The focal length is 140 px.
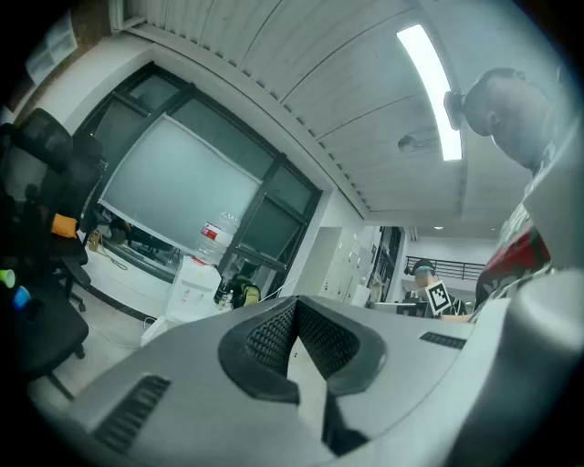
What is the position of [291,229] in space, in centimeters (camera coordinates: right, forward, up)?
(-2.7, 212.8, 1.8)

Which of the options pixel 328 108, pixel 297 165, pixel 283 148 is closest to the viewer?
pixel 328 108

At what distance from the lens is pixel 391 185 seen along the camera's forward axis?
1815mm

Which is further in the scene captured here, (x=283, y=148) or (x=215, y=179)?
(x=283, y=148)

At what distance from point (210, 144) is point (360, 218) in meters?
2.815

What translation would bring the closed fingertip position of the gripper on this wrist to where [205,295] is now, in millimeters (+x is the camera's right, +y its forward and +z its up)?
(-650, 748, -422)

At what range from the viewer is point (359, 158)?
1.703 m

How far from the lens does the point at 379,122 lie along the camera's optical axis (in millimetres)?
1136

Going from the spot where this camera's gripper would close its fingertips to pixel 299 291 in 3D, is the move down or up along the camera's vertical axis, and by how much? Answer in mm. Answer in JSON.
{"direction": "down", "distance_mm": 717}

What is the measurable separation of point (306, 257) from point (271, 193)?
0.981 meters

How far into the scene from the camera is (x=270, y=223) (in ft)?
6.352

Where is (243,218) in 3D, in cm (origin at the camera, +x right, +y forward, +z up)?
(-61.0, 161.7, 14.7)

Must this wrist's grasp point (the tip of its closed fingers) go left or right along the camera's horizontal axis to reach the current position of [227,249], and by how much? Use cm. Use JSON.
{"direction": "left", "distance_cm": 77.4}

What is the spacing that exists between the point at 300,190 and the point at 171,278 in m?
2.164

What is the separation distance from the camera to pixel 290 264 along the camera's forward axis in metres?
1.991

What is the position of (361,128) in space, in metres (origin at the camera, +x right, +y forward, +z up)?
(0.805, 1.302, 1.208)

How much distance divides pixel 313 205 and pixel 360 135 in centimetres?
125.5

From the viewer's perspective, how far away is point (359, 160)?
173.4 centimetres

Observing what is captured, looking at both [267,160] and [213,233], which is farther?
[267,160]

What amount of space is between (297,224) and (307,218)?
0.639 ft

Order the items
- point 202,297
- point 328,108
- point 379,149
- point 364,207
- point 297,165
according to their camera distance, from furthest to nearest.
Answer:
point 364,207 → point 297,165 → point 379,149 → point 328,108 → point 202,297

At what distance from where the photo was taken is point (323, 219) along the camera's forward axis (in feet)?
6.593

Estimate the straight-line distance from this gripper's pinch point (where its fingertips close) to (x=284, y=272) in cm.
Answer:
194.1

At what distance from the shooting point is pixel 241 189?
1.653 m

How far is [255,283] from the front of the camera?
1.957 metres

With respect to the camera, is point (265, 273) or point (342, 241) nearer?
point (342, 241)

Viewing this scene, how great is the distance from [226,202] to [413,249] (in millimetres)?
7441
